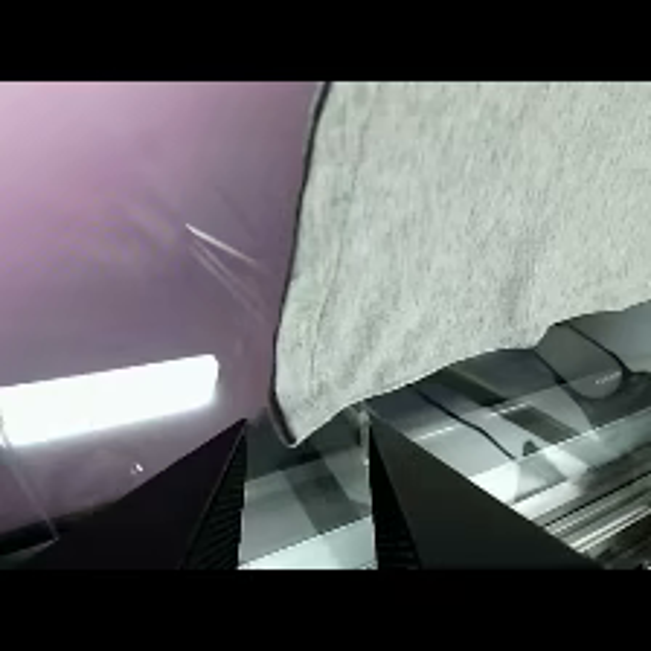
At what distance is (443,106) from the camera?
7.42 inches

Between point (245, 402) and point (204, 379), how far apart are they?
0.82 inches

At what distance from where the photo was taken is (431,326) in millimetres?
246

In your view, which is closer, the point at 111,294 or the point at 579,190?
the point at 111,294

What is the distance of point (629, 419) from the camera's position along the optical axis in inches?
17.40

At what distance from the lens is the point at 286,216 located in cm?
18.2

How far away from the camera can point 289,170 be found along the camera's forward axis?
174 millimetres

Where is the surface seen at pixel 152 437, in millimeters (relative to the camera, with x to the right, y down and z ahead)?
(-44, 29, 203)

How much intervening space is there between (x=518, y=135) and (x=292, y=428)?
0.117m

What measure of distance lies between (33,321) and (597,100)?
18.5 centimetres

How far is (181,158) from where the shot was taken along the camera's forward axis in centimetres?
15.6

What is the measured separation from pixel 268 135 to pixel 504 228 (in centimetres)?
10.6

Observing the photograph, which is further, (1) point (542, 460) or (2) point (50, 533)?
(1) point (542, 460)

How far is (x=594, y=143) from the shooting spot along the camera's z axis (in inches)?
9.40

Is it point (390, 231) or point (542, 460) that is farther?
point (542, 460)

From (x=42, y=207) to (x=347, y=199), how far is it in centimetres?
8.0

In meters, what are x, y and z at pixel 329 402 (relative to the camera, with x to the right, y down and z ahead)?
(0.009, 0.022, 0.233)

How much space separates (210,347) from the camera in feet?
0.639

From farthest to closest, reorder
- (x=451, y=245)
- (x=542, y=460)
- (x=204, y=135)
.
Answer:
(x=542, y=460) > (x=451, y=245) > (x=204, y=135)

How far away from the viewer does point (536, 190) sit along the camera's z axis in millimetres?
235

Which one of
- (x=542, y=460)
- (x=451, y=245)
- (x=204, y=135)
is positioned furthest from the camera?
(x=542, y=460)

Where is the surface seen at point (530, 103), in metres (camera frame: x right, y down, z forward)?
(0.068, -0.070, 0.208)

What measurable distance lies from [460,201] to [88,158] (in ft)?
0.386
